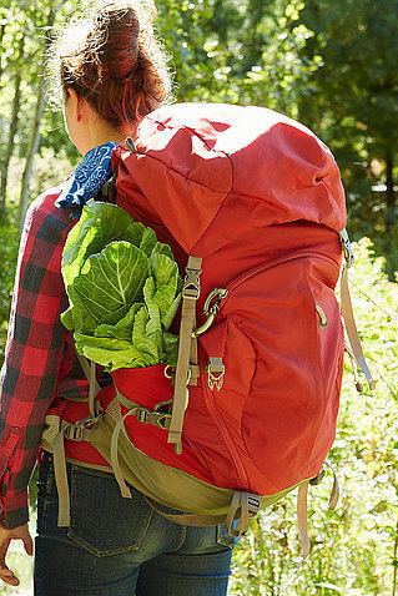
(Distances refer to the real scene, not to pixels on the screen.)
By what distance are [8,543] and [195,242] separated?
0.78 meters

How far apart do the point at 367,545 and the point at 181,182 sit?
72.5 inches

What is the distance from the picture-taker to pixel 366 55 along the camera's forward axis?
1064cm

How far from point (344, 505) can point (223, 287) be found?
1.54 metres

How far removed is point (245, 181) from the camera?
127 centimetres

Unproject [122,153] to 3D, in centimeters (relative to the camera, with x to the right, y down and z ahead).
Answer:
(-13, -24, 135)

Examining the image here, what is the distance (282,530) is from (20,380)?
1399mm

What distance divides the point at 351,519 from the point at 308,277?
1.60 m

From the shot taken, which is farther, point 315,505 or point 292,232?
point 315,505

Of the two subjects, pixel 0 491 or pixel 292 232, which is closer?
pixel 292 232

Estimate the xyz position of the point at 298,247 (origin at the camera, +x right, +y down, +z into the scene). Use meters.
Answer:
(0.17, -0.09, 1.35)

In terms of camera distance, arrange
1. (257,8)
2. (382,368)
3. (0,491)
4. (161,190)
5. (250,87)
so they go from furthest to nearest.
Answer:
(257,8) → (250,87) → (382,368) → (0,491) → (161,190)

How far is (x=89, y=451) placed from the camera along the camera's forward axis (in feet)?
4.82

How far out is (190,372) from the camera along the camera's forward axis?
1313 mm

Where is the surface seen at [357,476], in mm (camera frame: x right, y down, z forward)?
(504, 570, 2556)

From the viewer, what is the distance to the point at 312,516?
267 centimetres

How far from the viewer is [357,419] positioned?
2685 millimetres

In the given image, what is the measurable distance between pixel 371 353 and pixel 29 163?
3361 mm

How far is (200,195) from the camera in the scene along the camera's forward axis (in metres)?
1.26

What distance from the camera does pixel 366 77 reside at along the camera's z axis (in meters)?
11.1

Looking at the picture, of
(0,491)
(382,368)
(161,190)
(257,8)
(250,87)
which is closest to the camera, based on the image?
(161,190)

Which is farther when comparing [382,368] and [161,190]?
[382,368]

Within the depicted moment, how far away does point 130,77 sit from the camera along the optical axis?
1.57m
